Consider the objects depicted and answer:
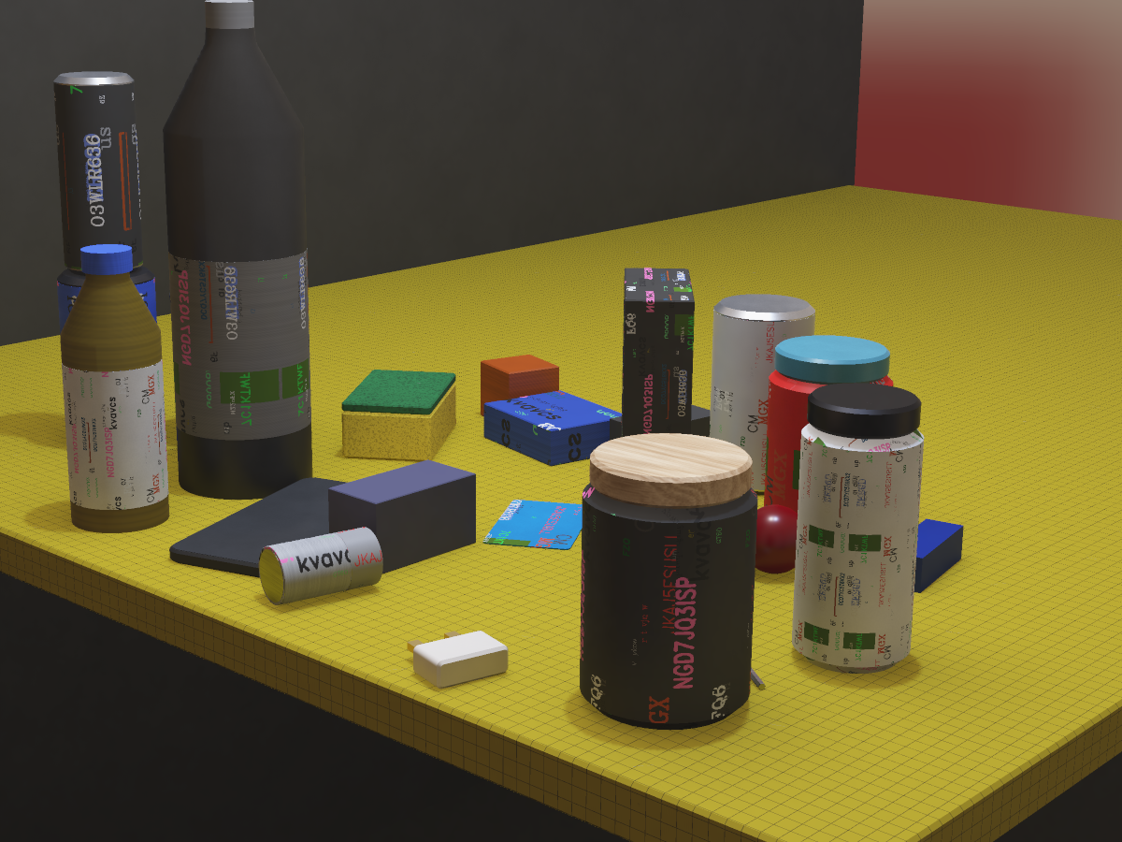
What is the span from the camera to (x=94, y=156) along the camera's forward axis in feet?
4.19

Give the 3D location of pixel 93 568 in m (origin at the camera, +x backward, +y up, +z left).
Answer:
(-1.108, -0.085, 0.271)

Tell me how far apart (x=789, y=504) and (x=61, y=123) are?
1.808 feet

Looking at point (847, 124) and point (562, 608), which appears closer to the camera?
point (562, 608)

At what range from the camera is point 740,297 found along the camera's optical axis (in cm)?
125.8

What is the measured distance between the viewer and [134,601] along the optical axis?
1.08 metres

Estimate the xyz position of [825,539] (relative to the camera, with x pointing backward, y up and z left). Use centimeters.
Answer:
(-94.9, -5.9, -13.1)

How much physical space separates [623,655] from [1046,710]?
0.695 ft

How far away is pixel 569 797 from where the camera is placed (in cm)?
87.5

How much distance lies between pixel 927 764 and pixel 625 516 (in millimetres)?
177

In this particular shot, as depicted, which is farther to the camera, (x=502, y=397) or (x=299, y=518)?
(x=502, y=397)

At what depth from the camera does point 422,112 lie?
6.371 ft

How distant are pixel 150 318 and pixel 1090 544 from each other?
0.59 metres

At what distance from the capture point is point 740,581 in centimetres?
89.0

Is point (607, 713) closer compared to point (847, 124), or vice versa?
point (607, 713)

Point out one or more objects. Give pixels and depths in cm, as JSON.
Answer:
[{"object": "can", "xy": [97, 163], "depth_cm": 128.0}, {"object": "box", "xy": [549, 426], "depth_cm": 130.7}]

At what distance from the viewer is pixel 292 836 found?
78.68 inches

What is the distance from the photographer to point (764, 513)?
1.09 meters
